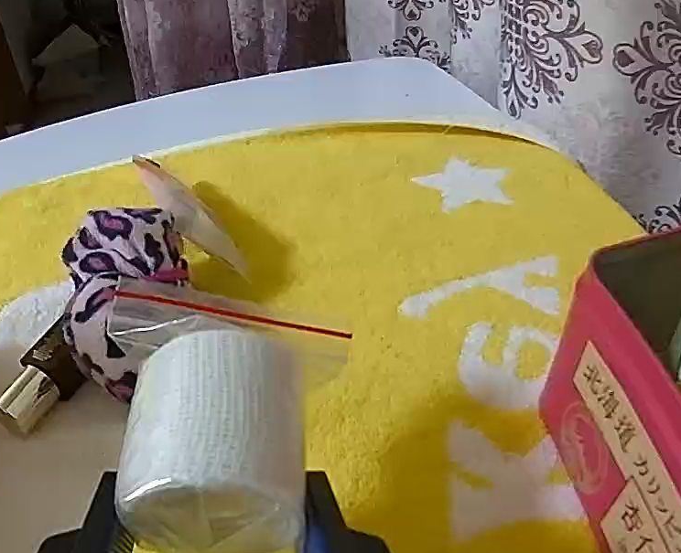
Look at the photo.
Operator: Point to the white roll, then give the depth in centimetres.
Robot: (212, 435), 9.3 centimetres
Operator: please estimate depth for the surface at (36, 294)
Answer in centimetres.
Robot: 24.3 centimetres
Operator: Estimate the camera's range to the surface at (222, 97). Answer in centimetres.
Robot: 47.4 centimetres
